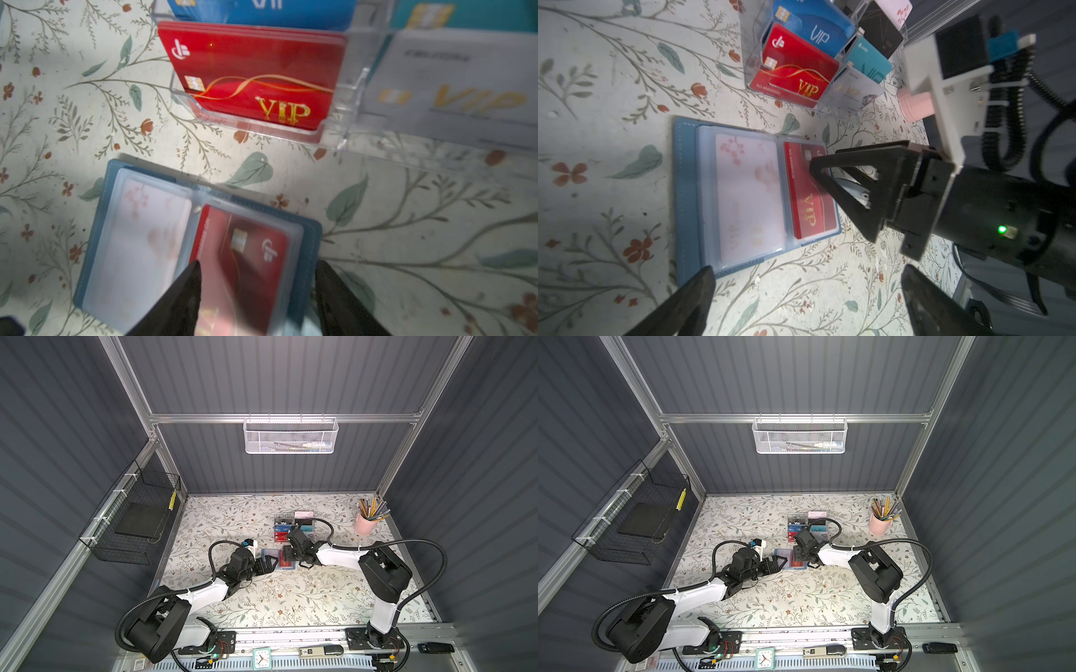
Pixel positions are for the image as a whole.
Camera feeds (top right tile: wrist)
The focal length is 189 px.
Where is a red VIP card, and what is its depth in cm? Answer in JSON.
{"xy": [806, 203], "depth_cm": 18.4}
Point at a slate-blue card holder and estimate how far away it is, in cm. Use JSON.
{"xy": [687, 189], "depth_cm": 13.0}
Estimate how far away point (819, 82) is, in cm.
21.3
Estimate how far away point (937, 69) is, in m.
0.126
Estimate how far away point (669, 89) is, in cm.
13.6
